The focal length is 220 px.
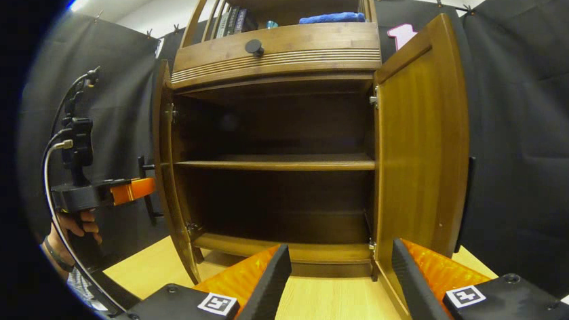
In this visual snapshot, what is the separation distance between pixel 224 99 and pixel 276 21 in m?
0.49

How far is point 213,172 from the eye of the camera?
0.80 m

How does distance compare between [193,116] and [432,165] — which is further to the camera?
[193,116]

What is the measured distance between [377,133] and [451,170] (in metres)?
0.29

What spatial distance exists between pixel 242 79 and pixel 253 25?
51.5 centimetres

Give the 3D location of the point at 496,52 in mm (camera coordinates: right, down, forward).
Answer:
(996, -618, 538)

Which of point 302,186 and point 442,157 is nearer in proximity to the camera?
point 442,157

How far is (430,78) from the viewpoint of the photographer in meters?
0.17

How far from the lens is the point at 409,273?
0.291 feet

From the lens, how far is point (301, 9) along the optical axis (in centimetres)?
73.0

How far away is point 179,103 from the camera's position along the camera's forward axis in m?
0.57

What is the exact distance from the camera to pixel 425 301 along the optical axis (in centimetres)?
5.9

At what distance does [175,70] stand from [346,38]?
1.549 feet

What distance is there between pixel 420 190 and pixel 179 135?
2.014ft

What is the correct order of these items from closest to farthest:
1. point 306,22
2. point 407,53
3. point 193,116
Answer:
1. point 407,53
2. point 306,22
3. point 193,116

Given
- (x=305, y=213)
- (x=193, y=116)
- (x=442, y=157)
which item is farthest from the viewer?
(x=305, y=213)

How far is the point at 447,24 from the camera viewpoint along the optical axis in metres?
0.12

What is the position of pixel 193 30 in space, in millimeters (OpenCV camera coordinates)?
(-341, -478, 561)

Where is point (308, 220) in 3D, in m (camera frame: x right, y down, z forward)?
(0.084, 0.266, 0.803)

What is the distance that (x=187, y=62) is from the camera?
1.687 ft

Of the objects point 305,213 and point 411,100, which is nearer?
point 411,100

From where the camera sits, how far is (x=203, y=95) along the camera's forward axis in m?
0.61

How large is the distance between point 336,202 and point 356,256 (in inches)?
15.02
